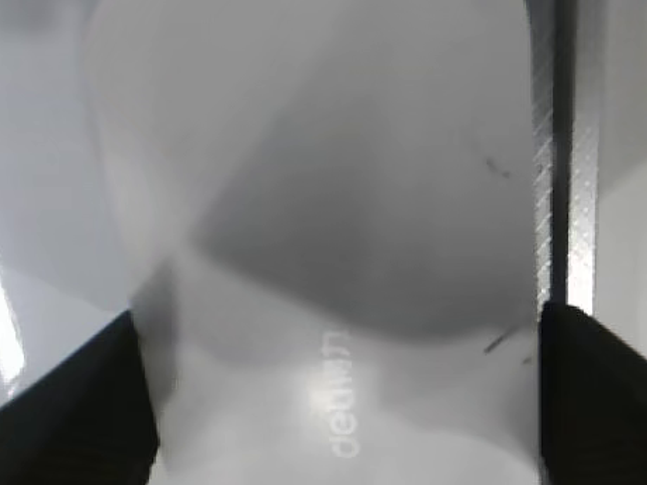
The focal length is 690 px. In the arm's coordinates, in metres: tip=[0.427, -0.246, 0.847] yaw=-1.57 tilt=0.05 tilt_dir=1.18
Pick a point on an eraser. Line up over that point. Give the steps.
Eraser: pixel (322, 248)
Going straight down, the gripper lands at: (348, 351)
Gap right in the image: about -0.003 m
Gap up in the image: about 0.026 m
Image right, in the arm's axes = (cos(yaw), sin(yaw)) = (cos(-1.57), sin(-1.57)) = (0.001, -1.000)
Image up, in the arm's axes = (-sin(yaw), cos(yaw)) = (1.000, 0.001)
Move = gap right * image right + gap up * image up = -0.003 * (0.001, -1.000) + 0.026 * (1.000, 0.001) = (0.026, 0.003) m
Goal = tip + move = (0.427, -0.246) + (0.026, 0.003) = (0.453, -0.243) m
Distance to move = sqrt(0.026^2 + 0.003^2) = 0.026 m
Already lined up (within 0.02 m)? 0.026 >= 0.02, so no
